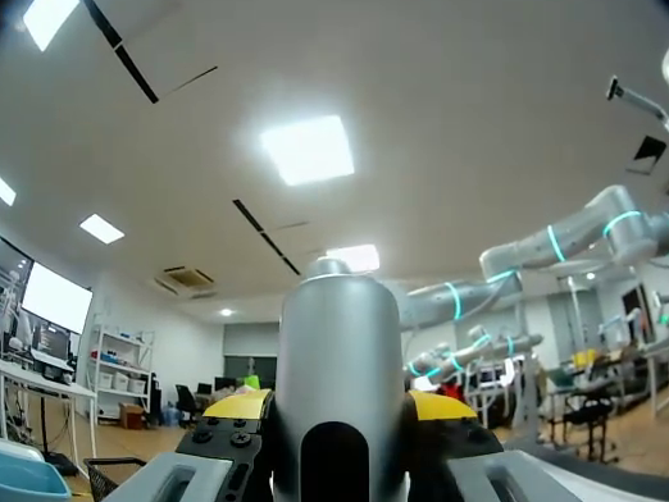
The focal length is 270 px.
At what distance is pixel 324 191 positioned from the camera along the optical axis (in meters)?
2.475

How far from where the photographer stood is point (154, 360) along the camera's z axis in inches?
154.93

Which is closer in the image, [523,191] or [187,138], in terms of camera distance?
[187,138]

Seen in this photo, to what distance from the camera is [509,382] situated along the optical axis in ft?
11.585

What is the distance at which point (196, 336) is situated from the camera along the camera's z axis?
5.126 meters

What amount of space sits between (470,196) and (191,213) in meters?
2.892

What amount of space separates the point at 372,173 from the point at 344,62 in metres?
1.054

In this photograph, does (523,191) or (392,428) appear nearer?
(392,428)

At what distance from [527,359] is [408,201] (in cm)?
182.0

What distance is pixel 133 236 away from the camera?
9.338 ft

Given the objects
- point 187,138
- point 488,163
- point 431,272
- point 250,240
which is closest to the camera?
point 187,138

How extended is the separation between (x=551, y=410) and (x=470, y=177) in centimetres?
230.6

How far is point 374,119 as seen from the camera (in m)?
1.814

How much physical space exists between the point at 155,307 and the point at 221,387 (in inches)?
88.06

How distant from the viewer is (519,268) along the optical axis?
593mm

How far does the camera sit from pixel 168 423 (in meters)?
3.498

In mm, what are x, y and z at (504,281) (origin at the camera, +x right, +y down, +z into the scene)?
(442, 70, 606)

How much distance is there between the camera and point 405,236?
3.106 metres

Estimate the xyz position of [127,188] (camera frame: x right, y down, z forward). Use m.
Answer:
(-2.111, -0.694, 2.136)

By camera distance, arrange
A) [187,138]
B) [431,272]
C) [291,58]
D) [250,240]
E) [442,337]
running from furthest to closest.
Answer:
[442,337] → [431,272] → [250,240] → [187,138] → [291,58]

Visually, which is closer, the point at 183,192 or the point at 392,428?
the point at 392,428

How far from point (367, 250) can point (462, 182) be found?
57.83 inches

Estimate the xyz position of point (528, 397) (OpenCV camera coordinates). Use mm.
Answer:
(1488, 1085, 1452)
